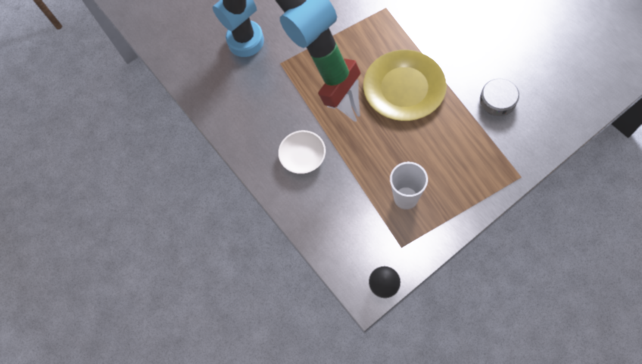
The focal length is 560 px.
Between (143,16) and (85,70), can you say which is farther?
(85,70)

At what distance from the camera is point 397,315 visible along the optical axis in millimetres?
1774

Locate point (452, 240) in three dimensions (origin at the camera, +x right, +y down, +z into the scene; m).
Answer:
(0.281, 0.126, 1.203)

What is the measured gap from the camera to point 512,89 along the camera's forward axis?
4.228 ft

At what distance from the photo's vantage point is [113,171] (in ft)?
6.75

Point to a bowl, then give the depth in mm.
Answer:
(301, 152), 1310 mm

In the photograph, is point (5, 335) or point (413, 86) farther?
point (5, 335)

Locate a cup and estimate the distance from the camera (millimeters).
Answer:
(408, 184), 1239 millimeters

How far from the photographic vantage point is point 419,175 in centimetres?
117.8

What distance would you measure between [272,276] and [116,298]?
52.8cm

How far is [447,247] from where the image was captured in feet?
3.93

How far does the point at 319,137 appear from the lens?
4.256ft

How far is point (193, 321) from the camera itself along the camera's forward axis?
1823 millimetres

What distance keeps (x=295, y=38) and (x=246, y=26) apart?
1.235ft

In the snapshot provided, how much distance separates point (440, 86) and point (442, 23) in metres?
0.19

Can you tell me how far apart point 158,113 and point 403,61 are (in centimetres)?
112.0

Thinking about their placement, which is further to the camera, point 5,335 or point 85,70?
point 85,70

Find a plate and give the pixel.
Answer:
(405, 85)

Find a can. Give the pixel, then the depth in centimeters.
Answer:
[499,97], 128.4 centimeters

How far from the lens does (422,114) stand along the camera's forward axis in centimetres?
130.5

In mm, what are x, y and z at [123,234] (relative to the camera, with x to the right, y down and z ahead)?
(-688, 184, 1960)
